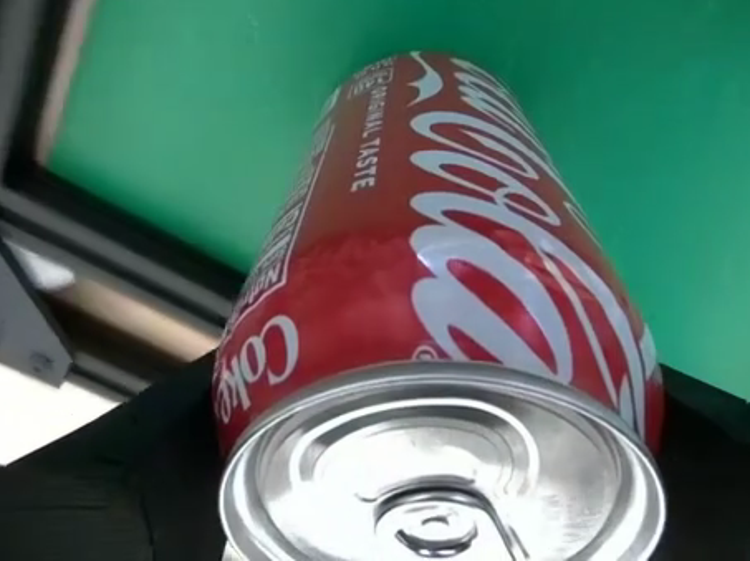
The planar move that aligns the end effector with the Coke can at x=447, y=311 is 0.0 centimetres right and 2.6 centimetres up.
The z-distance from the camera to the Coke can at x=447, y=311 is 7.1 centimetres.
